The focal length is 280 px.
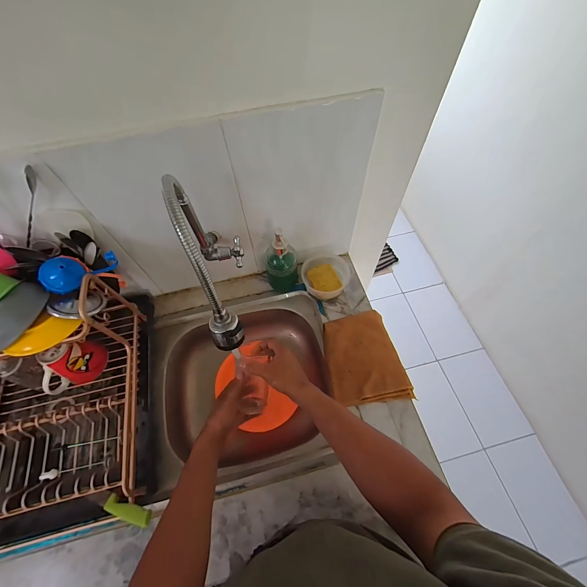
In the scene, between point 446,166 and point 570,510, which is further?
point 446,166

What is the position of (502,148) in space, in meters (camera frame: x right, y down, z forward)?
(0.831, -0.575, 1.117)

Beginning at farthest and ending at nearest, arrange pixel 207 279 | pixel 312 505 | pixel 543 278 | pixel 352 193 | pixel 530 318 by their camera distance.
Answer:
pixel 530 318, pixel 543 278, pixel 352 193, pixel 312 505, pixel 207 279

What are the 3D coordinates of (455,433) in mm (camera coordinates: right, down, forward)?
(801, 694, 1391)

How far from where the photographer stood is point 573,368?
0.983 m

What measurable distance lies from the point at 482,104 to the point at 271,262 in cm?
121.3

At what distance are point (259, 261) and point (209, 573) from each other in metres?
0.590

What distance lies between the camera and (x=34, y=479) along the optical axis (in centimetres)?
46.2

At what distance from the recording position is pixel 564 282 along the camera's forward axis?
3.011 feet

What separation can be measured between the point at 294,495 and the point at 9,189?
2.223 ft

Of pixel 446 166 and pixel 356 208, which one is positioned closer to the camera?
pixel 356 208

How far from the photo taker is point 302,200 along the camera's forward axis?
22.09 inches

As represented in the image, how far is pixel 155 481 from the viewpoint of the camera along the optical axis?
532 millimetres

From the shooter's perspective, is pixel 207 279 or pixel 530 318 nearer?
pixel 207 279

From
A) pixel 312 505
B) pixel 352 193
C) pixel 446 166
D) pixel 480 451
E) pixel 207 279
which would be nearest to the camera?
pixel 207 279

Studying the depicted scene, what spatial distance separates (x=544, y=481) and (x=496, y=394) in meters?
0.365

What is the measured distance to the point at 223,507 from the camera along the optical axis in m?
0.506

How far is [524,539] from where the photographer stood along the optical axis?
3.714ft

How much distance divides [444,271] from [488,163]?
0.608m

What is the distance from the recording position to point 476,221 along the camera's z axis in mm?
1345

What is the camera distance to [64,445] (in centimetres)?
48.4

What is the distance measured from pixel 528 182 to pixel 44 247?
1.423m

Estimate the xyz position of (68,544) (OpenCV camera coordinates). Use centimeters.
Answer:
(-38.6, 43.0, 48.1)
